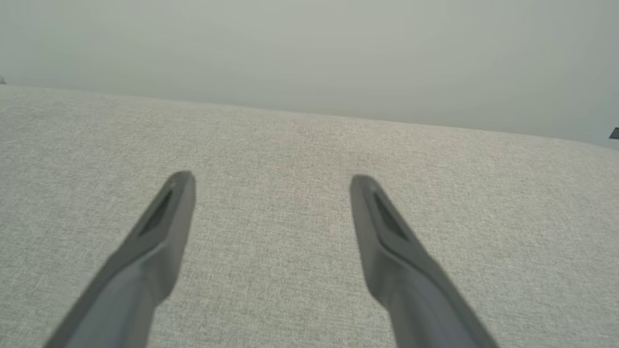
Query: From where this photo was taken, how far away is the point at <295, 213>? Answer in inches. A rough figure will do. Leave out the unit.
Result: 12
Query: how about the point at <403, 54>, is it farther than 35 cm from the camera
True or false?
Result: true
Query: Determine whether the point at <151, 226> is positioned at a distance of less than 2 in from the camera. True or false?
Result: false
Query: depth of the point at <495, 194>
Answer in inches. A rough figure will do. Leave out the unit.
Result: 14
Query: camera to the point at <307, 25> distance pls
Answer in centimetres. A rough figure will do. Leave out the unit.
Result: 59
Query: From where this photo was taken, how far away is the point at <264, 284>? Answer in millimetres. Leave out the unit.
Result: 261
